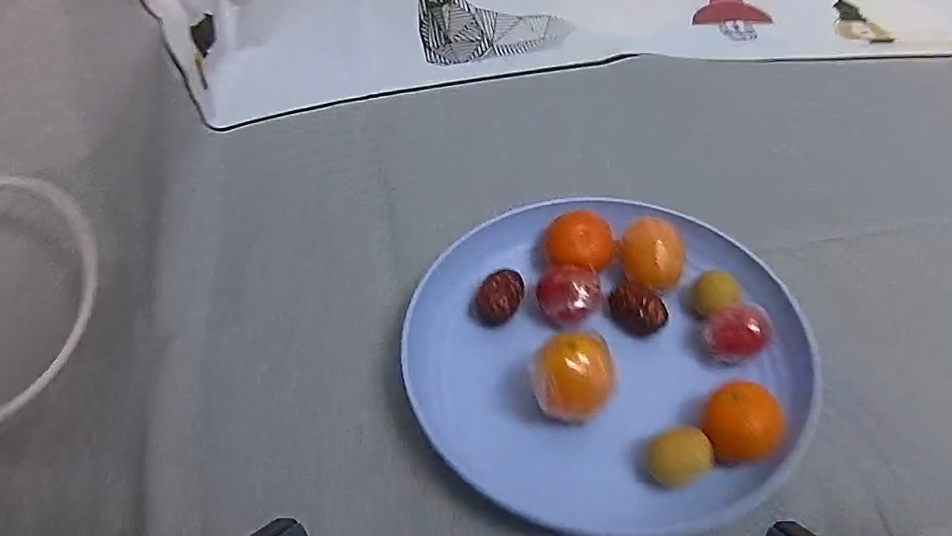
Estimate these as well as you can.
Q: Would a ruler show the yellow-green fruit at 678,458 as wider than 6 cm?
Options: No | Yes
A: No
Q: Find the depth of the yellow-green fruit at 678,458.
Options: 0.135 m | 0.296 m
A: 0.296 m
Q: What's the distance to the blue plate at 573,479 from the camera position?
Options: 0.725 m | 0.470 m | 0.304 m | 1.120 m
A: 0.304 m
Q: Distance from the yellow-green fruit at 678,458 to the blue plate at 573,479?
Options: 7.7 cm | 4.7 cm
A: 4.7 cm
